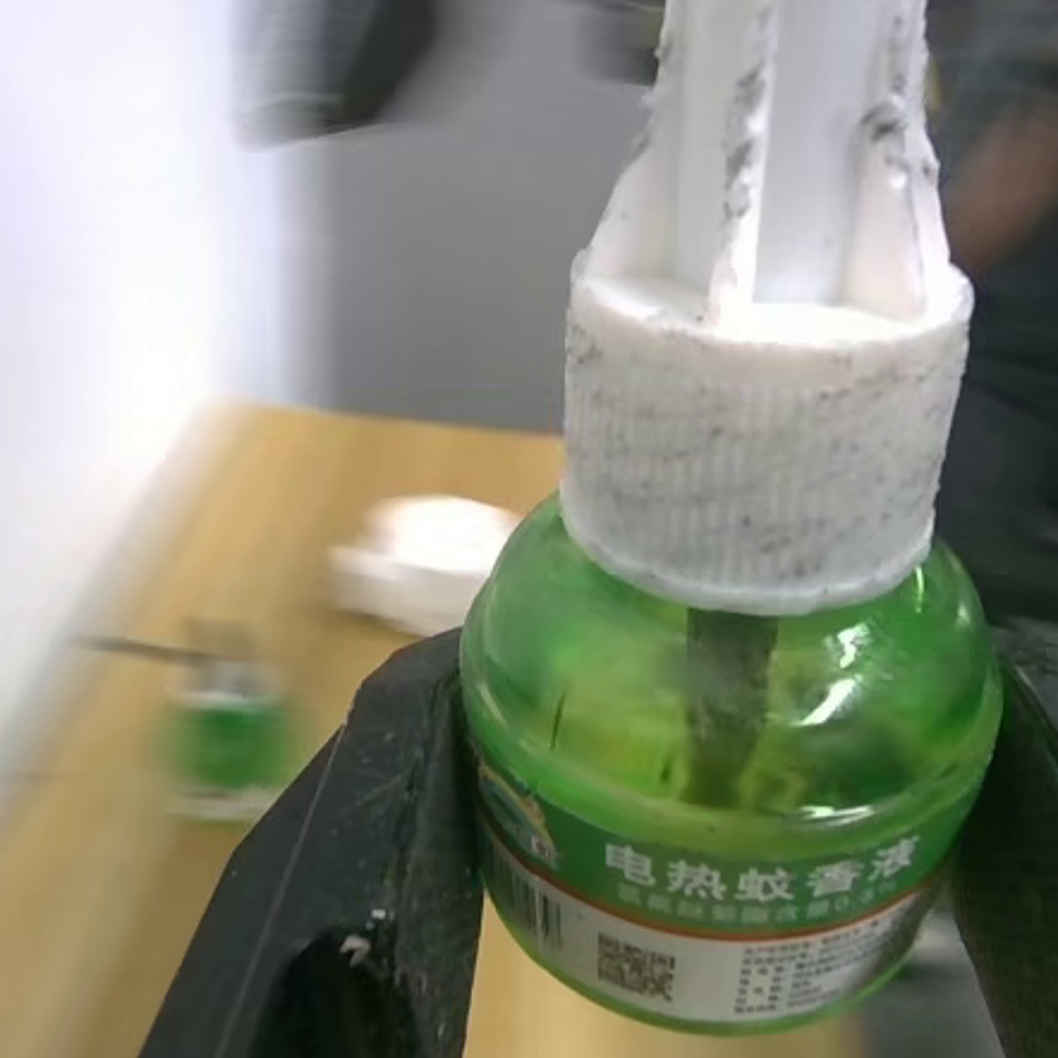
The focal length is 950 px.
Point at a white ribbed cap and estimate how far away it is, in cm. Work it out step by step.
Location: (771, 305)
Opposite edges: (572, 298), (969, 311)
Size in pixels = √((969 − 572)² + (311 − 298)²) = 397 px
True size ≈ 2.5 cm
Depth = focal length × true size / size in pixels = 950 × 2.5 / 397 = 6.0 cm
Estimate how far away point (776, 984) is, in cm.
6.9
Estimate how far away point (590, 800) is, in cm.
6.4
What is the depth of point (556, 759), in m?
0.065
